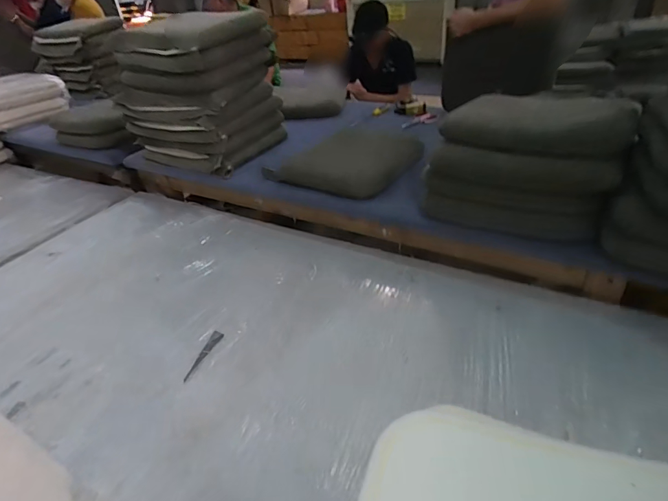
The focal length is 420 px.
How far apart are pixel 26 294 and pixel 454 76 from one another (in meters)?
1.74

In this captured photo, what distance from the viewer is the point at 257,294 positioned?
116.9cm

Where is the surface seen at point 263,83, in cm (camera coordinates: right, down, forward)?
(-27.2, -63.9, 159.5)

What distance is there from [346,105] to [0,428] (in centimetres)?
181.0

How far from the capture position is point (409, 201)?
1236 millimetres

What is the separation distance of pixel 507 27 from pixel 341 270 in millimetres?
1086

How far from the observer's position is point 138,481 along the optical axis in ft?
2.55

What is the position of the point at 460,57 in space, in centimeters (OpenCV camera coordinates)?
(50.7, -77.4, 166.7)

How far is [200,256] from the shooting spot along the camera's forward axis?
4.552ft

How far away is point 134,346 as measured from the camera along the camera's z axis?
3.541 feet

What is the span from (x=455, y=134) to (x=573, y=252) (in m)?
0.42

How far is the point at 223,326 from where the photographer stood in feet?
3.56

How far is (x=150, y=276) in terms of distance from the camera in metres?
1.31

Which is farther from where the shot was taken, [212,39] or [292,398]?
[212,39]

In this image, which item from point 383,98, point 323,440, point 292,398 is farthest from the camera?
point 383,98

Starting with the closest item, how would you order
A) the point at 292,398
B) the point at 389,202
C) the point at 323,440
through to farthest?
the point at 323,440, the point at 292,398, the point at 389,202

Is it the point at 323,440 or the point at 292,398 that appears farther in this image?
the point at 292,398

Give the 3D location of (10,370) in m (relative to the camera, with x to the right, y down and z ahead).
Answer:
(-0.805, 0.299, 1.035)

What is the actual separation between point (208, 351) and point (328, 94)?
1607mm

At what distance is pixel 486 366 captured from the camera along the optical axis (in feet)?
2.96

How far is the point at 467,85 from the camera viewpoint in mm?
1656

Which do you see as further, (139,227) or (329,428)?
(139,227)

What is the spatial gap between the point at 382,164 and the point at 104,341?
99.6 cm
